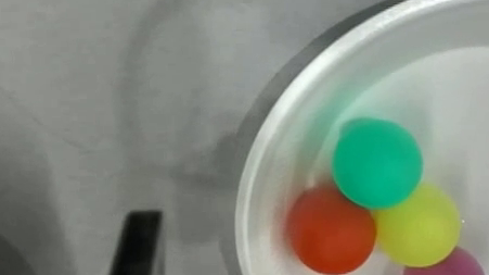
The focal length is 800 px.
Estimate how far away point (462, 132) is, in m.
0.378
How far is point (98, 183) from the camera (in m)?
0.378
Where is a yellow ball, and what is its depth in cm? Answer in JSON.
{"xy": [419, 225], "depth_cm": 35.9}
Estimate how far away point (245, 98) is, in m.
0.365
